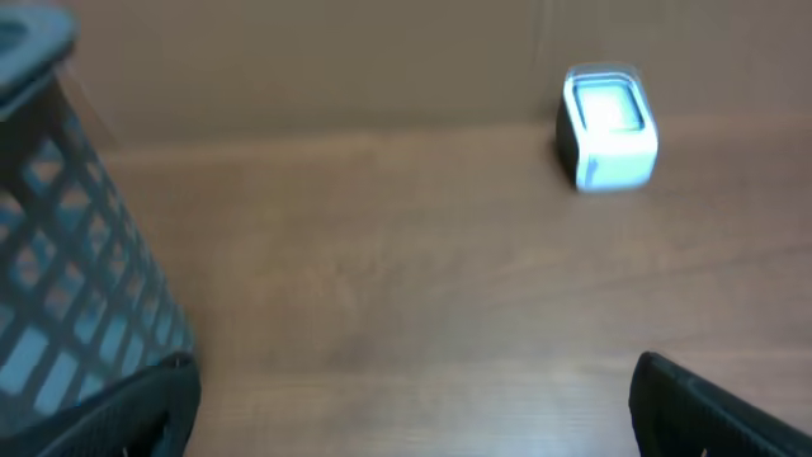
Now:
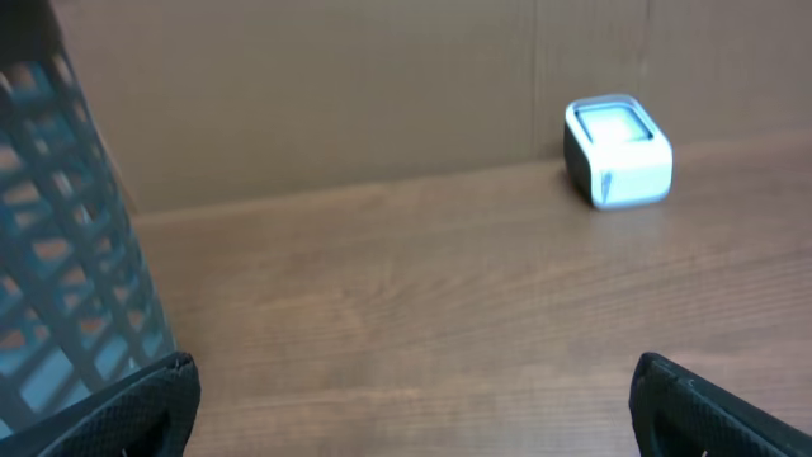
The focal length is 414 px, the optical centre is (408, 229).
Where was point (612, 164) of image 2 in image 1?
[599, 152]
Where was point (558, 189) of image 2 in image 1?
[545, 162]
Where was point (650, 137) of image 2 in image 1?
[641, 127]
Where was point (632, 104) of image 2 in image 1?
[630, 83]
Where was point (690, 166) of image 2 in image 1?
[673, 147]
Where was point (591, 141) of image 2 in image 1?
[585, 127]
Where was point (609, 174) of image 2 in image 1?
[595, 161]
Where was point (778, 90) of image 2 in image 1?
[775, 68]
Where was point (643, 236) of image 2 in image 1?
[617, 229]
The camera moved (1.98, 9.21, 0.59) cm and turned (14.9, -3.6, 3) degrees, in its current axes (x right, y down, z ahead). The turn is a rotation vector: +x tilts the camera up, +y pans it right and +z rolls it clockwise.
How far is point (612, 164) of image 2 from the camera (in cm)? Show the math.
Match in image 1: (599, 152)
Lens distortion: small
Corrected for the turn = (599, 152) rotated by (-14.9, 3.6, -3) degrees = (626, 249)
Parallax in y = 249 - 164 = 85 px
Pixels from centre = 249 - 229 = 20 px
Depth = (focal length * move down - pixels from centre * move ahead) / parallax = (414 * 9.21 - 20 * 0.59) / 85 = (3812.94 - 11.8) / 85 = 3801.14 / 85 = 44.7 cm
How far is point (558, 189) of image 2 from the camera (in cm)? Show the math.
Match in image 1: (545, 162)
Lens distortion: small
Corrected for the turn = (545, 162) rotated by (-14.9, 3.6, -3) degrees = (572, 262)
Parallax in y = 262 - 189 = 73 px
Pixels from centre = 262 - 229 = 33 px
Depth = (focal length * move down - pixels from centre * move ahead) / parallax = (414 * 9.21 - 33 * 0.59) / 73 = (3812.94 - 19.47) / 73 = 3793.47 / 73 = 52.0 cm
